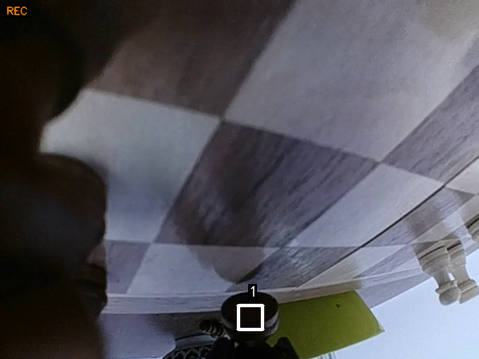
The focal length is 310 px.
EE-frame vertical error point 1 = 0.024 metres up
